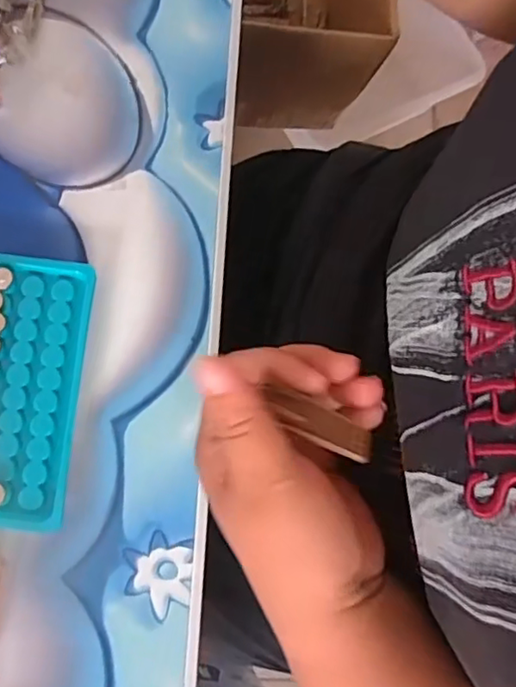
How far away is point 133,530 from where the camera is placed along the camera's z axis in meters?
0.293

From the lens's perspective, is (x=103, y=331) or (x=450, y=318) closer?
(x=450, y=318)

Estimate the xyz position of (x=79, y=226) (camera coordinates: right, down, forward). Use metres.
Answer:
(-0.100, -0.065, 0.312)

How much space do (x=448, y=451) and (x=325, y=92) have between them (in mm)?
439

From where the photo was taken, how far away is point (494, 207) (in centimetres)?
22.8

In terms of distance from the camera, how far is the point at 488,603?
0.674ft

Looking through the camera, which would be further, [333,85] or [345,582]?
[333,85]

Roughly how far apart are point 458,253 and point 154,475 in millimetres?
174

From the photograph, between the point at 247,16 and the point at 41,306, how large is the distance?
480mm

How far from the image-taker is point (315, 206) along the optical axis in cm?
40.8

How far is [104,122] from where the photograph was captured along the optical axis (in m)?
0.321

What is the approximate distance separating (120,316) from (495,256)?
0.179 meters

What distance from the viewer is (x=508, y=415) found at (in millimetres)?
211

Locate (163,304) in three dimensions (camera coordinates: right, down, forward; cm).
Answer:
(-5.3, -2.2, 31.7)

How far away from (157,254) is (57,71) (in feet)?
0.407

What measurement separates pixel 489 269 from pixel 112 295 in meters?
0.181

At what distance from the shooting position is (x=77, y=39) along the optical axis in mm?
329

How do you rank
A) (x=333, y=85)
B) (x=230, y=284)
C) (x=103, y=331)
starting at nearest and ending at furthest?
1. (x=103, y=331)
2. (x=230, y=284)
3. (x=333, y=85)

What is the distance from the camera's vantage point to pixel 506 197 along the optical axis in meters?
0.226

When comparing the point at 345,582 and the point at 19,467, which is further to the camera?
the point at 19,467

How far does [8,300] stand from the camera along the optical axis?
287 mm

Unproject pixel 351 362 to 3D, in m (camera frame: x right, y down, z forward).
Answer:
(0.037, 0.007, 0.264)

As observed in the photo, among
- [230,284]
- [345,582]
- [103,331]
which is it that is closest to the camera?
[345,582]
